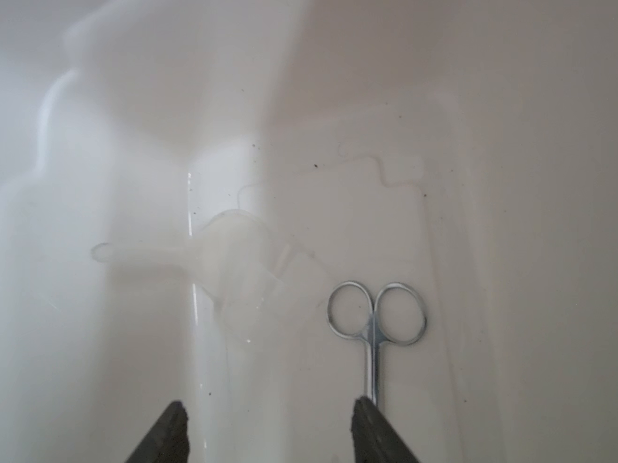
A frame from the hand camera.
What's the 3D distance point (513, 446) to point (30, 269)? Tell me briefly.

approx 0.250 m

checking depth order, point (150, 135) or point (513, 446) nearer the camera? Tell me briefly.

That's point (513, 446).

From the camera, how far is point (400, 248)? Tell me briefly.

Somewhere near 0.185 m.

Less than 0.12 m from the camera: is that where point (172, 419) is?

Yes.

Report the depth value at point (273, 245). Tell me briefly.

Looks like 0.207 m.

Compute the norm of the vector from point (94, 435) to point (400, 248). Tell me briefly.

It's about 0.196 m.

